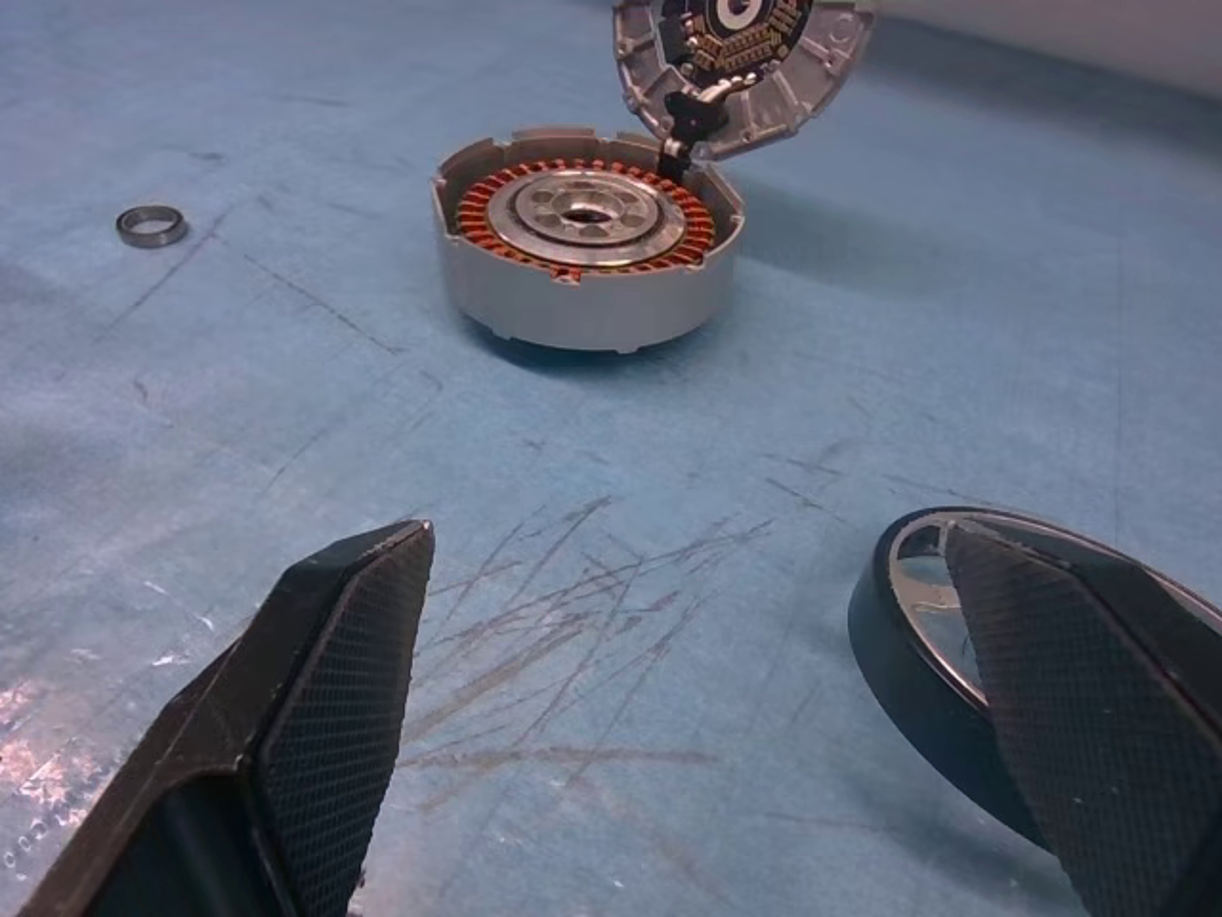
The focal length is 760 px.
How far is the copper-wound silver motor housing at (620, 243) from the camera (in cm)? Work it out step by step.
Real span ~ 9.1 cm
Endpoints: (438, 221), (734, 258)
Apparent span = sqrt((734 - 438)**2 + (258 - 221)**2) = 298 px
Depth = focal length * real span / apparent span = 760 * 9.1 / 298 = 23.2 cm
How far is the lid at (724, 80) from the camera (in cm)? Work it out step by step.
Real span ~ 7.4 cm
Endpoints: (621, 80), (842, 80)
Apparent span = 842 - 621 = 221 px
Depth = focal length * real span / apparent span = 760 * 7.4 / 221 = 25.4 cm
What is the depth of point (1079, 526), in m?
0.19
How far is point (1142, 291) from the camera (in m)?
0.28
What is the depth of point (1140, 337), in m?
0.26
